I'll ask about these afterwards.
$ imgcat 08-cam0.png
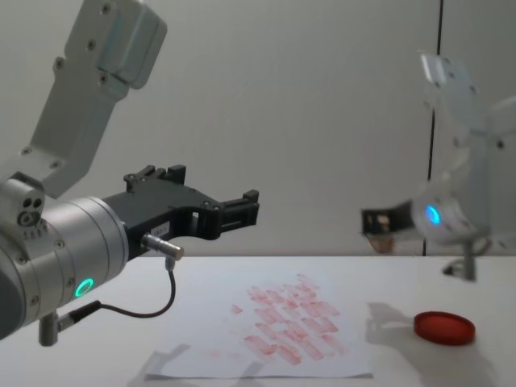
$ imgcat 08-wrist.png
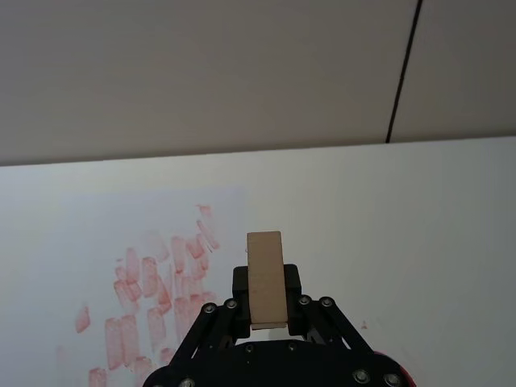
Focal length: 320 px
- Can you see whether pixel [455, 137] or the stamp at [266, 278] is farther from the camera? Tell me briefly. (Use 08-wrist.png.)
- Pixel [455, 137] is more distant.
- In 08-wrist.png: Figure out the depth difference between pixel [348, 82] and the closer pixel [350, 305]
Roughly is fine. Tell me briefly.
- Looks like 0.06 meters.
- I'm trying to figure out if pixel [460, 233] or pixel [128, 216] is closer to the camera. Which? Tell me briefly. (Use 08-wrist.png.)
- That would be pixel [460, 233].
